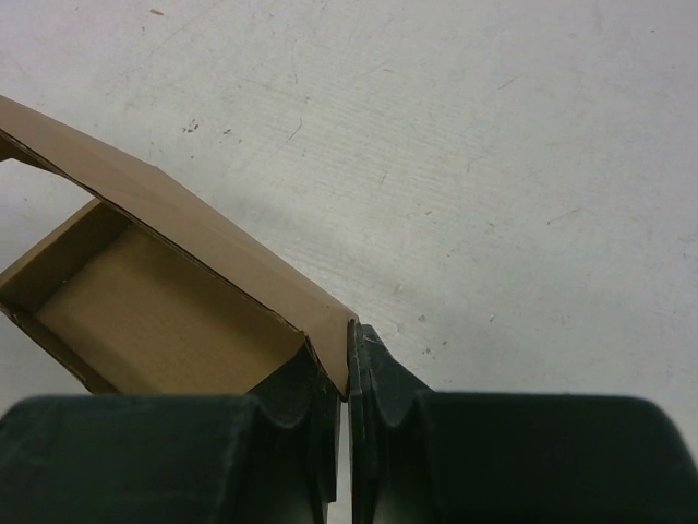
Camera-to-spot at <598, 43> range? In centimeters, please. No need to be exact. Write numbers in words. Answer: Twenty-nine centimetres
In this picture, how far from the camera is the spot at <486, 108>? In centimeters, please. No need to be exact. Write numbers in words. Answer: Twenty-eight centimetres
How far do you reckon the spot at <486, 108> is from the spot at <456, 39>? In centimeters, please. No need to be exact. Write numbers in words. Answer: Six centimetres
i need the depth for the spot at <422, 47>
In centimeters, please. No need to be exact. Write numbers in words. Answer: Thirty centimetres
What's the spatial distance between the spot at <610, 117> and the spot at <357, 197>? In centimeters, please. No need to be exact. Write numbers in words. Answer: Seventeen centimetres
Give the 3D distance separating the spot at <598, 43> and the spot at <422, 47>. In centimeters, please. No need to be exact. Write numbers in words. Answer: Twelve centimetres
What is the depth value of the spot at <57, 92>? In centimeters, please. No need to be exact. Write numbers in words. Answer: Thirty-one centimetres
